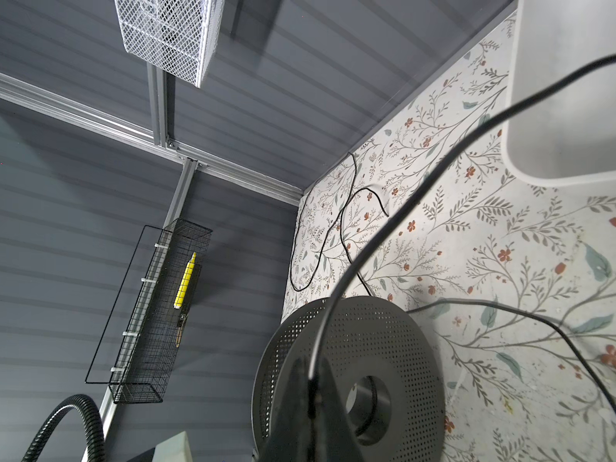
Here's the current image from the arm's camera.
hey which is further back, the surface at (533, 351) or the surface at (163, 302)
surface at (163, 302)
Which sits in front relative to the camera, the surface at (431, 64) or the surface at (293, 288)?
surface at (431, 64)
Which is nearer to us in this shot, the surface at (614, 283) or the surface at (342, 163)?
surface at (614, 283)
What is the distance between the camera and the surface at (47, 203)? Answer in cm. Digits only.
65.3
